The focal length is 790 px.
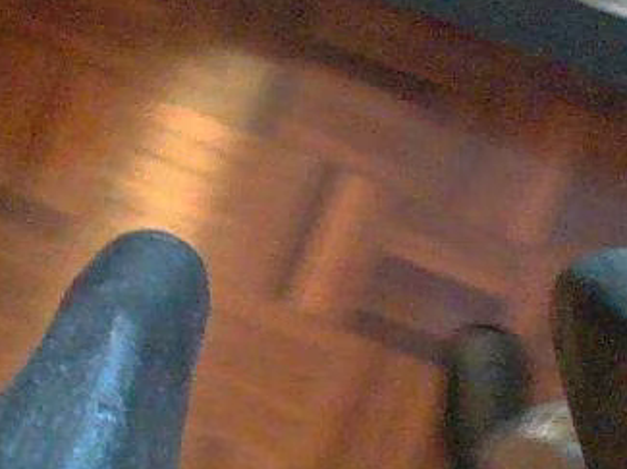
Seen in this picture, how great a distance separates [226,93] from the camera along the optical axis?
680 millimetres

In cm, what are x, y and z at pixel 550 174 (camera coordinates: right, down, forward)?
(20.4, -5.2, 66.8)

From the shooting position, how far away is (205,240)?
670mm

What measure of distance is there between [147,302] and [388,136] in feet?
1.987

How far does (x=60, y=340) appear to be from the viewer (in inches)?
2.82

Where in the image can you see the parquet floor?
(91,126)

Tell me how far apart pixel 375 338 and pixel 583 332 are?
0.564 meters

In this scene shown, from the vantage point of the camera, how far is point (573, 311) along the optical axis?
0.098 meters

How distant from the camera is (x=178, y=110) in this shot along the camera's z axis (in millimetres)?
679

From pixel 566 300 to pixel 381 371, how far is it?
1.846ft

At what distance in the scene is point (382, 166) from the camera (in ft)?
2.197

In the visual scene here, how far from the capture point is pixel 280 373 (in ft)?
2.142

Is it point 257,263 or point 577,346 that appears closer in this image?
point 577,346

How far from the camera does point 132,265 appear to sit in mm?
88

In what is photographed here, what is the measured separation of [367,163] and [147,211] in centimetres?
19.4

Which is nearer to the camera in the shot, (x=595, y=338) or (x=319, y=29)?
(x=595, y=338)

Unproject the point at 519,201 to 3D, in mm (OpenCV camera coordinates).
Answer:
(176, -28, 663)

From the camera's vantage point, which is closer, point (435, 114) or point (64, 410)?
point (64, 410)
